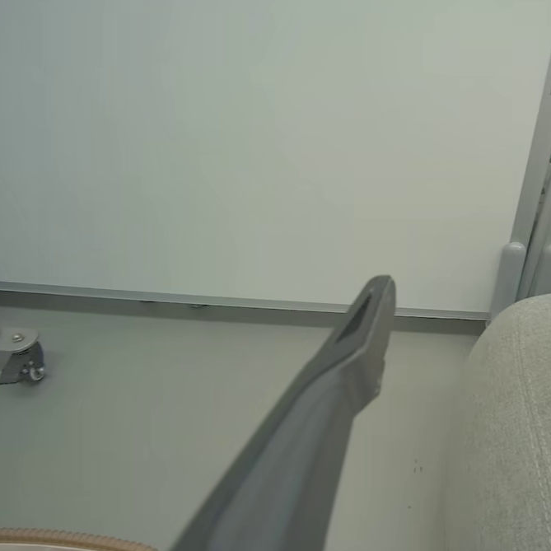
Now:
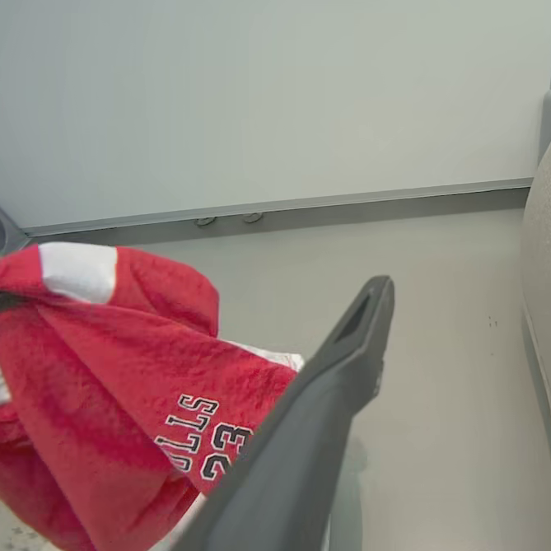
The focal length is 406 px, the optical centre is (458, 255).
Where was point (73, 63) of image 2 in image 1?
[48, 143]
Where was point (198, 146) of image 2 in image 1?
[157, 236]
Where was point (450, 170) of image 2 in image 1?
[406, 295]
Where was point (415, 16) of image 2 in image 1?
[391, 163]
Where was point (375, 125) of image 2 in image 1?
[338, 246]
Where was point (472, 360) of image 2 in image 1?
[387, 514]
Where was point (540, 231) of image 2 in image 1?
[463, 420]
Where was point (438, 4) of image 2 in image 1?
[414, 158]
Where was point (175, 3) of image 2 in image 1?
[163, 114]
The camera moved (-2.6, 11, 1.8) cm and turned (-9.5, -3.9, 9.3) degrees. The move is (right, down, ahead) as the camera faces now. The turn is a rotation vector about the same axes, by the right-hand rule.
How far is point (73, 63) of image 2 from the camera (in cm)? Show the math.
In image 1: (48, 143)
Lens distortion: too large to triangulate
Depth ~ 53.0 cm
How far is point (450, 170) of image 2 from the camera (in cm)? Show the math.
In image 1: (406, 295)
Lens distortion: small
Corrected for the turn = (406, 295) rotated by (9.5, 3.9, -9.3) degrees = (436, 233)
Disparity in y = 233 - 170 = 63 px
Pixels from centre = 233 - 255 = -22 px
Depth = (focal length * move down - pixels from centre * move ahead) / disparity = (406 * 11 - (-22) * 1.8) / 63 = (4466 - (-39.6)) / 63 = 4505.6 / 63 = 71.5 cm
